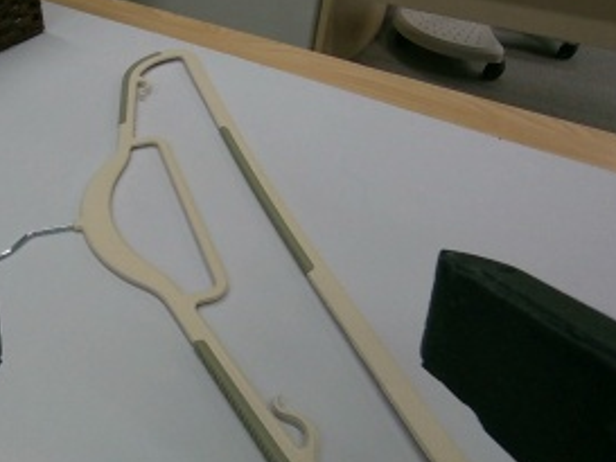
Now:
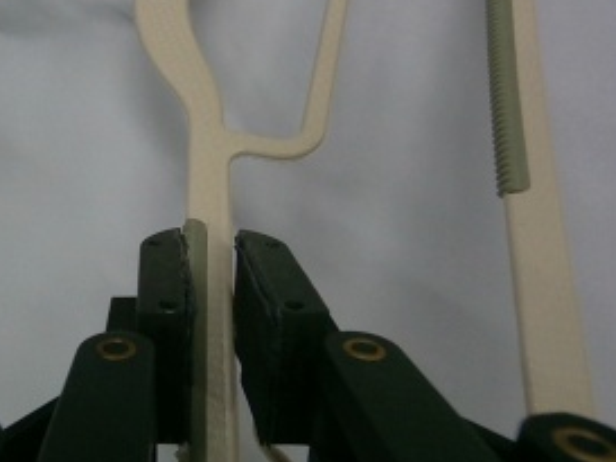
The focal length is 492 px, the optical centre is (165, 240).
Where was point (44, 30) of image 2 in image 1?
out of view
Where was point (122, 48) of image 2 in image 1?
[44, 268]
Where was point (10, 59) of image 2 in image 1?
out of view
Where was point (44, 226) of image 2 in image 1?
out of view
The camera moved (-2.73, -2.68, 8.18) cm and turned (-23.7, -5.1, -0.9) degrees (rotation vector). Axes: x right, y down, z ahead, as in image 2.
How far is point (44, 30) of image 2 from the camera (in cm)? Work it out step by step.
Match in image 1: out of view, so can't triangulate
Estimated depth ≈ 19.3 cm
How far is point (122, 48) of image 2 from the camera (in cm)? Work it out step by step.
Match in image 1: (44, 268)
Lens distortion: small
Without the rotation = (44, 268) rotated by (23.7, 5.1, 0.9) degrees = (85, 56)
Disparity in x = 85 − 122 = -37 px
Pixels from centre = 85 − 165 = -80 px
Depth = (focal length × move right − pixels from centre × move ahead) ÷ disparity = (492 × (-2.73) − (-80) × 8.18) ÷ (-37) = (-1343.16 − (-654.4)) ÷ (-37) = -688.76 ÷ (-37) = 18.6 cm
